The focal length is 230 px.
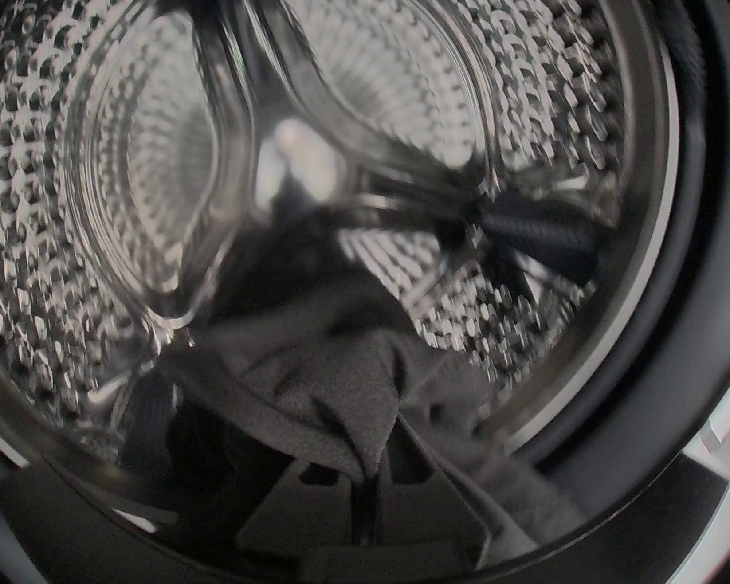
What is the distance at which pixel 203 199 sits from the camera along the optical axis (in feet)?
0.557

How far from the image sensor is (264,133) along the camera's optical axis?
0.153m

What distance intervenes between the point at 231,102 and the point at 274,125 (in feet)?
0.141

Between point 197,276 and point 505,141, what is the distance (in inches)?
15.02

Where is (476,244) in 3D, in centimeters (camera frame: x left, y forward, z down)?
(-15.8, 30.4, -6.5)

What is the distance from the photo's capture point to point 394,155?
0.206 metres

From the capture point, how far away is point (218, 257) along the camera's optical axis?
0.648ft

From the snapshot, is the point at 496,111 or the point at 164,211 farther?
the point at 496,111

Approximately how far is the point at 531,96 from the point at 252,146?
27.8 centimetres

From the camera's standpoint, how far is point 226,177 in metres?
0.163

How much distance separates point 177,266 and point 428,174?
0.961 feet

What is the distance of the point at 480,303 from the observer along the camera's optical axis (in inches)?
10.70

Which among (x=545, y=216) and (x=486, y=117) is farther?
(x=486, y=117)

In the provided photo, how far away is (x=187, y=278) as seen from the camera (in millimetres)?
206

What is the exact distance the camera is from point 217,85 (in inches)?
4.82

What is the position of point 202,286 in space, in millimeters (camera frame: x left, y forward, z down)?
(170, 208, -4)

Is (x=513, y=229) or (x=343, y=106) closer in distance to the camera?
(x=343, y=106)
